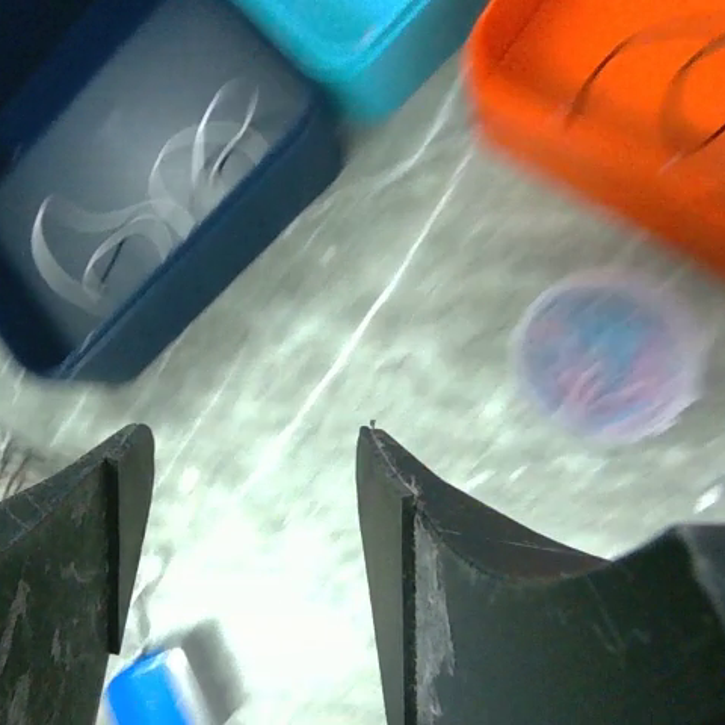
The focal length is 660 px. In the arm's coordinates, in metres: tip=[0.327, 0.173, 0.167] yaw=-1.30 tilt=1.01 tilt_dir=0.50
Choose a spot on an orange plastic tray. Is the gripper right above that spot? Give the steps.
Orange plastic tray: pixel (709, 112)
Going straight down, the gripper lands at: (387, 432)
Offset right in the image: about 0.134 m
Offset up in the image: about 0.130 m
Image right, in the arm's axes = (cos(yaw), sin(yaw)) = (cos(-1.30), sin(-1.30)) = (0.267, -0.964)
Image up, in the arm's axes = (-sin(yaw), cos(yaw)) = (0.964, 0.267)
Move = offset right * image right + offset up * image up = 0.134 * (0.267, -0.964) + 0.130 * (0.964, 0.267) = (0.161, -0.094) m
Goal = tip + move = (0.327, 0.173) + (0.161, -0.094) = (0.488, 0.079) m
Distance to move = sqrt(0.161^2 + (-0.094)^2) = 0.186 m
Lined up (within 0.02 m)? 0.186 >= 0.02, so no
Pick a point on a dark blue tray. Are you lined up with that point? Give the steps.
Dark blue tray: pixel (47, 98)
Going straight down, the gripper lands at: (387, 432)
Offset right in the image: about -0.192 m
Offset up in the image: about 0.189 m
Image right, in the arm's axes = (cos(yaw), sin(yaw)) = (cos(-1.30), sin(-1.30)) = (0.267, -0.964)
Image up, in the arm's axes = (-sin(yaw), cos(yaw)) = (0.964, 0.267)
Move = offset right * image right + offset up * image up = -0.192 * (0.267, -0.964) + 0.189 * (0.964, 0.267) = (0.131, 0.236) m
Goal = tip + move = (0.327, 0.173) + (0.131, 0.236) = (0.458, 0.409) m
Distance to move = sqrt(0.131^2 + 0.236^2) = 0.270 m
Lined up (within 0.02 m)? 0.270 >= 0.02, so no
